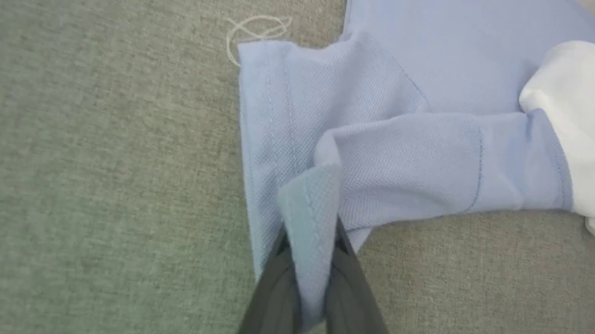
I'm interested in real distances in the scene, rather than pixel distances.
The spot at pixel (323,29) and the spot at pixel (387,201) are 9.1 centimetres apart.
The spot at pixel (224,312) and the spot at pixel (179,192) are 4.8 centimetres apart.
The spot at pixel (587,50) and the spot at pixel (187,162) are 22.5 centimetres apart.
